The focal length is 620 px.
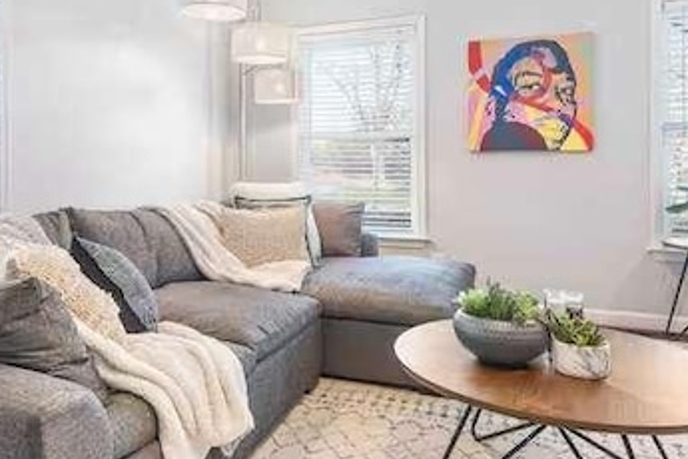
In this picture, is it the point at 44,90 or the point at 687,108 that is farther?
the point at 687,108

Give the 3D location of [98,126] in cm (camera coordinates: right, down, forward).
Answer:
(-135, -57, 327)

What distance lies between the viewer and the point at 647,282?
13.2 feet

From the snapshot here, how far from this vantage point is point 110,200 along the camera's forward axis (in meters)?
3.41

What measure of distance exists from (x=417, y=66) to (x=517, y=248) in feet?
4.46

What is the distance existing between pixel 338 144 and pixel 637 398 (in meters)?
3.07

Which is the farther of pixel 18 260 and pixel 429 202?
pixel 429 202

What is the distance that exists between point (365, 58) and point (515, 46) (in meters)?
0.99

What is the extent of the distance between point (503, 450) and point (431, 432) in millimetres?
274

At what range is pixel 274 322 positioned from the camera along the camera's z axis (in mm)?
2462

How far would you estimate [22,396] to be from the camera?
1.22m

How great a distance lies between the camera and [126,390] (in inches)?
63.4

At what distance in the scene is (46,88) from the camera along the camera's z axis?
287 centimetres

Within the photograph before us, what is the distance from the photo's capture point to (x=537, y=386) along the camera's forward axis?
1.83 meters

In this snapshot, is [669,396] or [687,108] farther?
[687,108]

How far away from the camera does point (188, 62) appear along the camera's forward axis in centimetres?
416

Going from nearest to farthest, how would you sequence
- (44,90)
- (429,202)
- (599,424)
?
1. (599,424)
2. (44,90)
3. (429,202)

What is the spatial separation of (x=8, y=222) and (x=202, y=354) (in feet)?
2.97

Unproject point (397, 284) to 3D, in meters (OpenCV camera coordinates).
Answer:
(0.24, 0.25, 3.02)

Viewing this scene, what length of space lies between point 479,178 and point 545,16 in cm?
108

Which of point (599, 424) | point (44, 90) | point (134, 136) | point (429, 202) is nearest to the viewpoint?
point (599, 424)

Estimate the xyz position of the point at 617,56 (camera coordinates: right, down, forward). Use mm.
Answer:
(1626, -1053, 3937)

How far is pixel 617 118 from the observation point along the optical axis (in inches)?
156
